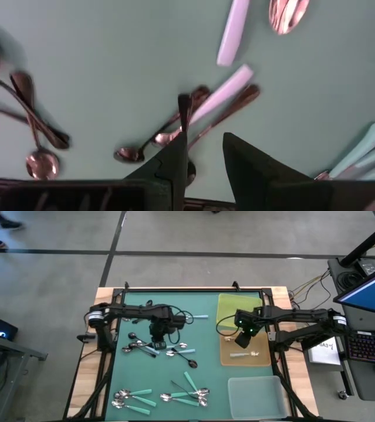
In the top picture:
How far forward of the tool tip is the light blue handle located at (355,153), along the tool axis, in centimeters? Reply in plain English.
The light blue handle located at (355,153) lies ahead of the gripper tips, along the gripper axis, by 13.8 centimeters.
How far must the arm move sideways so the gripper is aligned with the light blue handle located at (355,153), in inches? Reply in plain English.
The lateral move that lines the hand up with the light blue handle located at (355,153) is 9.1 inches to the right.
